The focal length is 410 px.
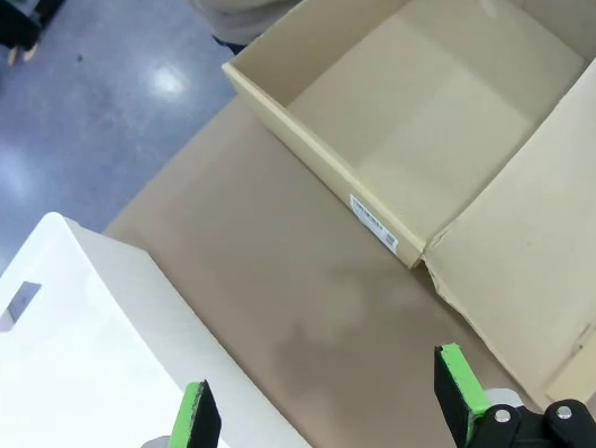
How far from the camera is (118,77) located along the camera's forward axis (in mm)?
1751

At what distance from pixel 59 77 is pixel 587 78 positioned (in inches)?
92.21

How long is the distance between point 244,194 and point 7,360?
12.46 inches

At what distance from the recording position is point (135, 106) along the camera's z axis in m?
1.686

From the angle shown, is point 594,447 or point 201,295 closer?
point 594,447

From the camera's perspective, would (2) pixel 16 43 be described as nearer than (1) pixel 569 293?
No

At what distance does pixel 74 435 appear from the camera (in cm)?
34.9

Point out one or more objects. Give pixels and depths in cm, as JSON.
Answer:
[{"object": "box", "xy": [436, 90], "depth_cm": 39.3}]

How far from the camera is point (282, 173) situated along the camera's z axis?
1.351 feet

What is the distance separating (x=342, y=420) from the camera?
1.165 feet

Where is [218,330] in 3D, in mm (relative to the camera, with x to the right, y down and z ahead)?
(-80, 107, 397)

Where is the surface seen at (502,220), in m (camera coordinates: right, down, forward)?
(0.140, -0.004, 0.256)

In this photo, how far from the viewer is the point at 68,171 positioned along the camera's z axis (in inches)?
67.72

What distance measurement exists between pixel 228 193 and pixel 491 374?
317mm

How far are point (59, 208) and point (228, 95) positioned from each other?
95.8 cm

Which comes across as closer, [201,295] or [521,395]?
[521,395]

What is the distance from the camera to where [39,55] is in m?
1.978

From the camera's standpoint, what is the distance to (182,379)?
25.9 centimetres
